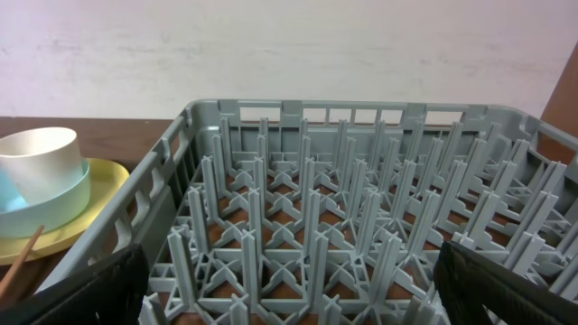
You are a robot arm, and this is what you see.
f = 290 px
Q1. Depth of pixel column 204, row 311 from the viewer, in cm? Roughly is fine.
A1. 24 centimetres.

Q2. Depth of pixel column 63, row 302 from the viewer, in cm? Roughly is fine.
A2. 6 centimetres.

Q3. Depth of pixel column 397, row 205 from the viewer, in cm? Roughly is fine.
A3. 33 centimetres.

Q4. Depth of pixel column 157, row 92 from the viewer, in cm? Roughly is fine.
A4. 58 centimetres.

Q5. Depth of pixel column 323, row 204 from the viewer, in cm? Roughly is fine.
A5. 36 centimetres.

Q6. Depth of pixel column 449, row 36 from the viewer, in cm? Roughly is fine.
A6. 52 centimetres.

